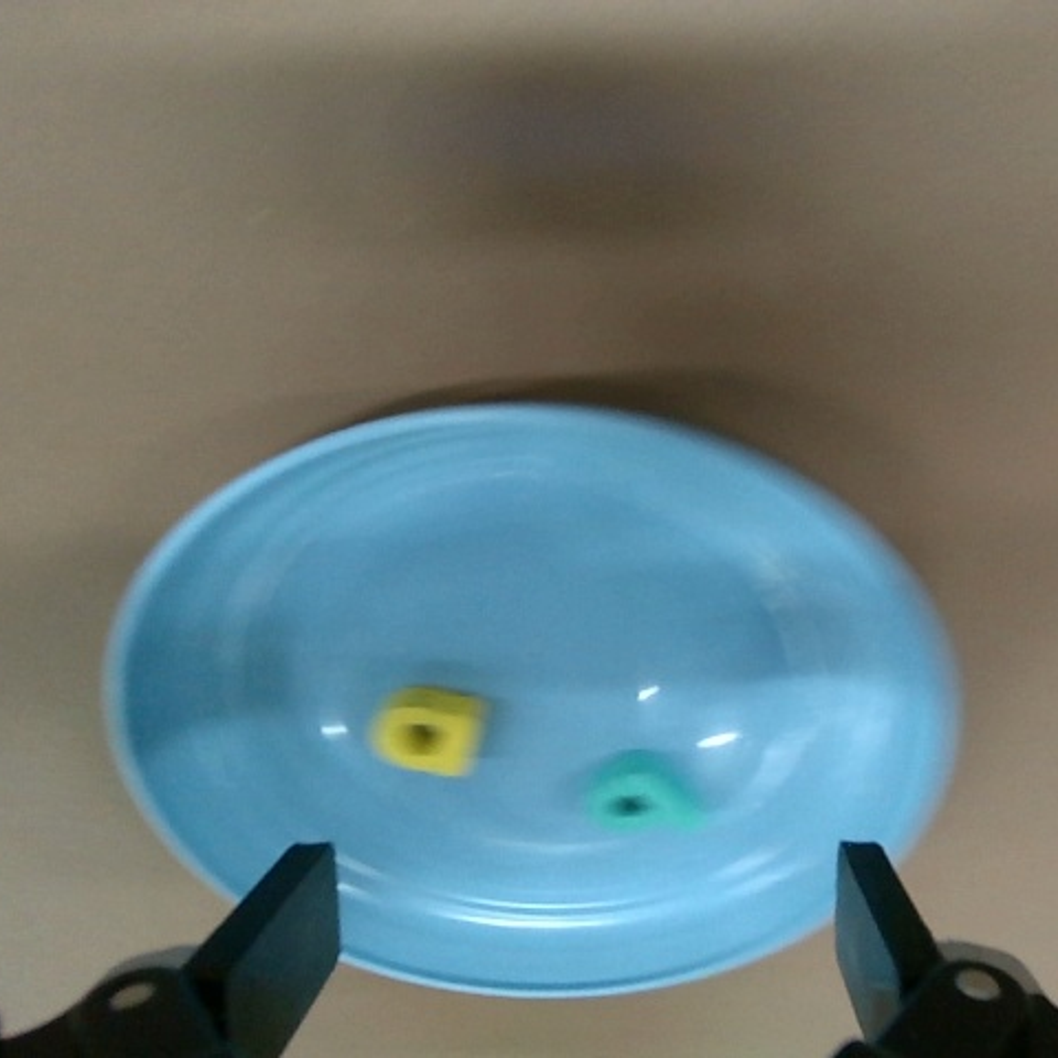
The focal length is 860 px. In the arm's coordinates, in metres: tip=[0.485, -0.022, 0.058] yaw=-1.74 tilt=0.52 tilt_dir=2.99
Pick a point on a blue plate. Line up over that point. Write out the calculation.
Blue plate: pixel (693, 671)
Going straight down, the gripper lands at: (597, 647)
Gap right in the picture ≈ 0.024 m
Gap up in the picture ≈ -0.008 m
Picture right, in the arm's axes = (cos(yaw), sin(yaw)) = (cos(-1.74), sin(-1.74)) = (-0.168, -0.986)
Picture up, in the arm's axes = (-sin(yaw), cos(yaw)) = (0.986, -0.168)
Move = gap right · picture right + gap up · picture up = 0.024 · (-0.168, -0.986) + (-0.008) · (0.986, -0.168) = (-0.012, -0.022) m
Goal = tip + move = (0.485, -0.022) + (-0.012, -0.022) = (0.473, -0.044) m
Distance to move = √((-0.012)² + (-0.022)²) = 0.025 m
Lined up before the move (within 0.02 m)? 0.025 ≥ 0.02, so no
